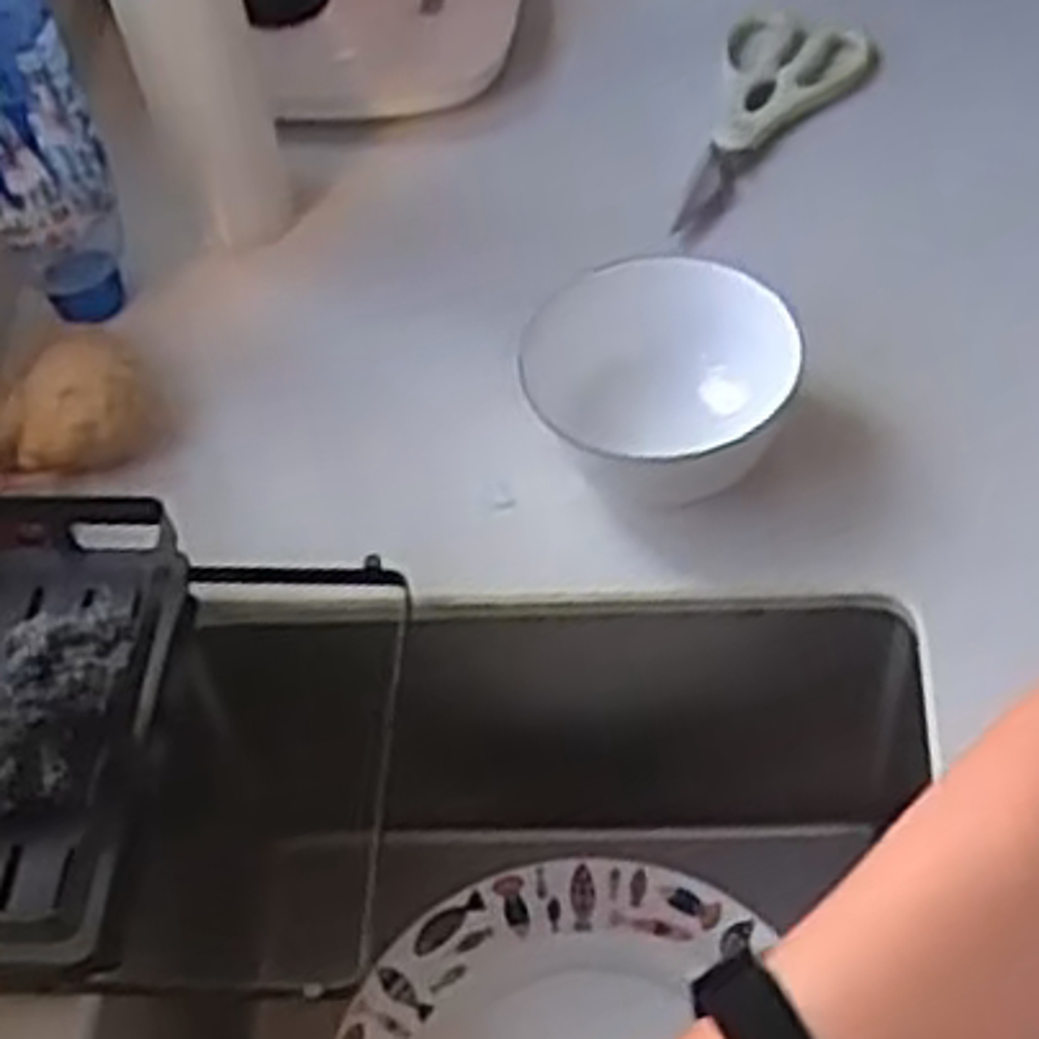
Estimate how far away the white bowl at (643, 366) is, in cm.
75.7
